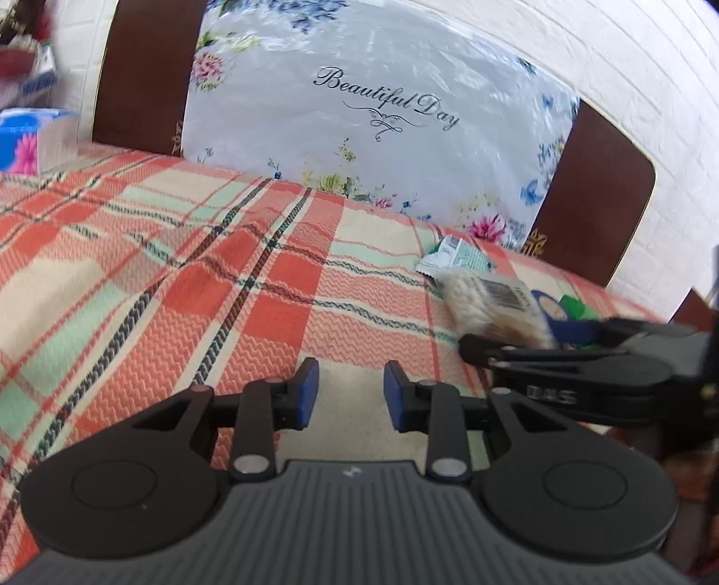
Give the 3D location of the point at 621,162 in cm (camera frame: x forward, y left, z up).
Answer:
(33.3, -38.8, 18.0)

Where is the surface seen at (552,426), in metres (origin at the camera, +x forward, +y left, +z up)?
(0.067, -0.051, -0.034)

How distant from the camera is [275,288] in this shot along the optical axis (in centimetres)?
19.4

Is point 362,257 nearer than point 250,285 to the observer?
No

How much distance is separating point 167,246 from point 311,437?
14.5cm

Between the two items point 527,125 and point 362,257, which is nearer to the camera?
point 362,257

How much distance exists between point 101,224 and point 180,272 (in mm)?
88

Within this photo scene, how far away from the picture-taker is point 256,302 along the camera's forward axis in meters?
0.179

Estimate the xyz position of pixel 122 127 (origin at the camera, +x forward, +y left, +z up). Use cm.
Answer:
(33.2, 30.2, 21.6)

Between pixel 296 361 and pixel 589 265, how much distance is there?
48.1 cm

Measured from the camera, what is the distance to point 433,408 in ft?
0.277

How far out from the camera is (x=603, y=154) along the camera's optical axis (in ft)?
1.088

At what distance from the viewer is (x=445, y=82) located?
0.308 m

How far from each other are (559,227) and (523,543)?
0.459 m

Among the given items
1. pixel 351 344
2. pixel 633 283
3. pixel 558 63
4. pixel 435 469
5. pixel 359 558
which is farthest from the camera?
pixel 633 283

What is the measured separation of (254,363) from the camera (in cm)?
14.7

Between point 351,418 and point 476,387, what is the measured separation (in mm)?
79

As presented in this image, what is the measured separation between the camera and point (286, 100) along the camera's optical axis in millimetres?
323

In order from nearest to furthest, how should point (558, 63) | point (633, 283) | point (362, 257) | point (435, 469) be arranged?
point (435, 469) < point (362, 257) < point (558, 63) < point (633, 283)

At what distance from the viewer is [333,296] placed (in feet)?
0.672

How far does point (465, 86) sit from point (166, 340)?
0.371m

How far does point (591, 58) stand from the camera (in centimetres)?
27.7
